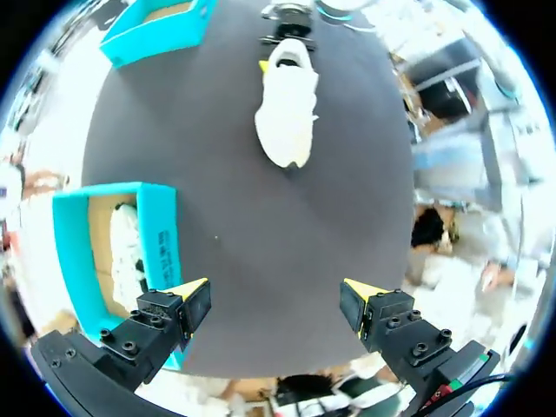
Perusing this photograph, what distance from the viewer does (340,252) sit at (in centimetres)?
41.7

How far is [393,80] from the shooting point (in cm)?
41.9

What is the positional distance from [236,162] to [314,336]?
1.631 ft

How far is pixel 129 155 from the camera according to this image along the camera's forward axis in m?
0.310

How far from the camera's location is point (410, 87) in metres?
1.266

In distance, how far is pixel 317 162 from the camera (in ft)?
1.276

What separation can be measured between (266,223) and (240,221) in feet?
0.177

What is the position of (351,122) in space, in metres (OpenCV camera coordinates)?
(0.190, -0.230, 0.397)

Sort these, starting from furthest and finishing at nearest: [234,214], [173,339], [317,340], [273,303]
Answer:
[317,340], [273,303], [234,214], [173,339]

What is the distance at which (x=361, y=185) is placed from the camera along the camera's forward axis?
413 millimetres

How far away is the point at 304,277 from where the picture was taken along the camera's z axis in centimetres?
40.5

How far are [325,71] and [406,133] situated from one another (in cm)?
31.3

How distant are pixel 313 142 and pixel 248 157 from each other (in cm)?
14.7

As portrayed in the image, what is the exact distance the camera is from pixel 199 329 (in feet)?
1.217

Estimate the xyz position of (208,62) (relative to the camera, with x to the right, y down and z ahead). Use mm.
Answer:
(-171, -375, 322)

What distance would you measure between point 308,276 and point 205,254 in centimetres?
23.8

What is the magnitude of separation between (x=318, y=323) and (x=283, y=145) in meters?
0.447

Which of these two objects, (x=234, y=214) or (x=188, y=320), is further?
(x=234, y=214)

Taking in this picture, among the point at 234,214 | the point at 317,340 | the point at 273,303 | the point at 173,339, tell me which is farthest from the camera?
the point at 317,340

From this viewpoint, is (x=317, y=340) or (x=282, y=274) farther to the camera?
(x=317, y=340)

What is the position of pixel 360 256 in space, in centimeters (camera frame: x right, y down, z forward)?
(21.8, 11.3, 42.9)

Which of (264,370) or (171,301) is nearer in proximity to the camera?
(171,301)

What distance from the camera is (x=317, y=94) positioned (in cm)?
37.7
